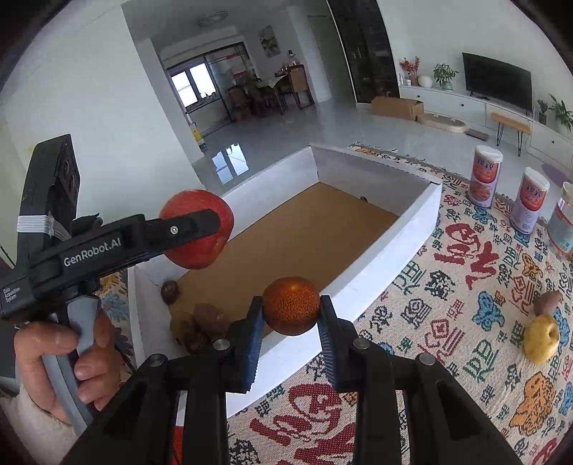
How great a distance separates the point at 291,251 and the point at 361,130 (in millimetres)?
2283

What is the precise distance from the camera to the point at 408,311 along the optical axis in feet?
0.837

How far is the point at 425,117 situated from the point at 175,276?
2.787 m

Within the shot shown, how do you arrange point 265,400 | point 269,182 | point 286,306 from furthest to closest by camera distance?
point 269,182 → point 265,400 → point 286,306

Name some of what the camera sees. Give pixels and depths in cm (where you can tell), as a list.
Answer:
- jar (564, 225)
- small dark orange fruit (291, 311): 11.1 cm
- yellow apple (541, 340)
- patterned tablecloth (448, 322): 22.2 cm
- brown fruit (546, 300)

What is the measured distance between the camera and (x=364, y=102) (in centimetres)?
266.7

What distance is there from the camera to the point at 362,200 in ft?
1.394

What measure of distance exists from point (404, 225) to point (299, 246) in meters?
0.197

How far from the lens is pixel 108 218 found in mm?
1395

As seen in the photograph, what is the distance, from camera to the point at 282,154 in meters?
2.130

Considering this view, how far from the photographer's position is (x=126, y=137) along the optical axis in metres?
1.236

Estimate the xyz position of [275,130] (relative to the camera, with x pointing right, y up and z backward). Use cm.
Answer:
(-19.7, 165.0, -284.1)

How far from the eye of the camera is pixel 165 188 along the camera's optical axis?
1.680 metres

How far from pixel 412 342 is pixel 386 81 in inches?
127.07

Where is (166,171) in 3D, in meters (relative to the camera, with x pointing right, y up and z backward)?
(-1.065, 0.649, -1.621)

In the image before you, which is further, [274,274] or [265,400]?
[274,274]

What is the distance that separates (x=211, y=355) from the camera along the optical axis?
71 millimetres

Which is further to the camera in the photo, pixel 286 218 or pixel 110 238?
pixel 286 218
